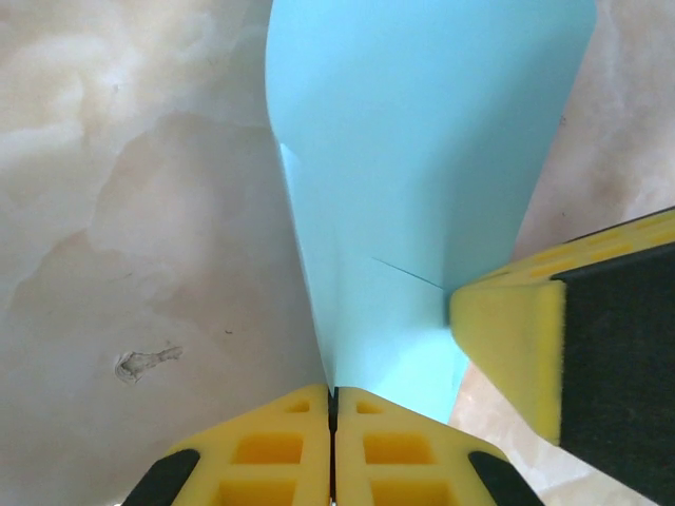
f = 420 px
Operator: Can you tell how far the spot at (458, 179) is from the camera, in m? Digits only.
Robot: 0.122
Operator: I'd like the distance from the camera to the spot at (442, 287). I need it in m. Digits only.
Robot: 0.121
Operator: Say how much deeper the spot at (308, 181) sits than the spot at (17, 207). I need it in m. Digits only.
Robot: 0.023
Operator: Tell me the distance from the camera to the spot at (294, 94). I need it in m. Digits only.
Robot: 0.100
Operator: What's the depth to the spot at (30, 120), in m? Digits only.
Robot: 0.080
Operator: Estimate how far from the lens the spot at (389, 372) is. I need it in m. Digits only.
Robot: 0.113
